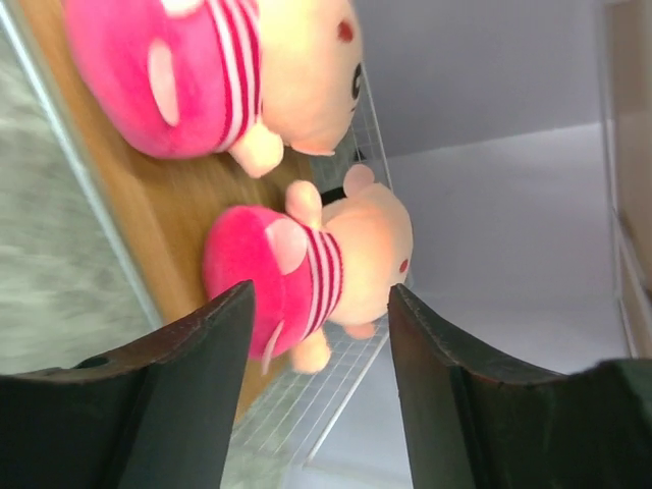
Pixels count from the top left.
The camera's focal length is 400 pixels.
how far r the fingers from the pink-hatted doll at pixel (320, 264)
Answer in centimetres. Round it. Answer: Distance is 9 centimetres.
